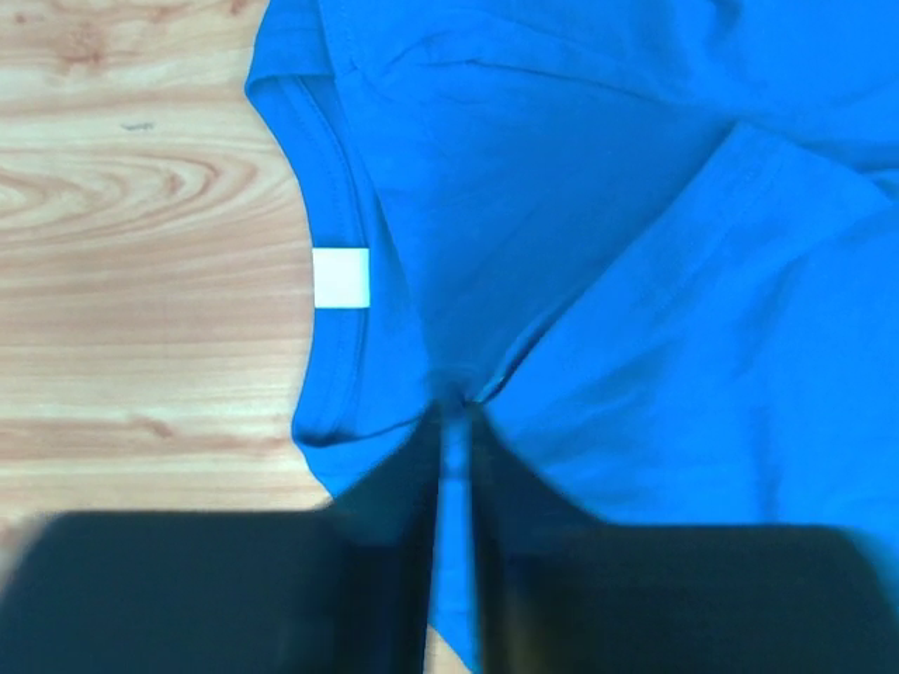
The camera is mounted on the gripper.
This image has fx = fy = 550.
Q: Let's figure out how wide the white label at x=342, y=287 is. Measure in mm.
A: It's about 24 millimeters across.
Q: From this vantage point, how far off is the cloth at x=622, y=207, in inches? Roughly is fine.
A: Estimated at 9 inches.
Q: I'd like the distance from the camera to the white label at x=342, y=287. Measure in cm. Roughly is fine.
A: Somewhere near 24 centimeters.
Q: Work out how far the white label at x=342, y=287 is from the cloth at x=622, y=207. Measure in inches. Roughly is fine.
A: Around 5 inches.
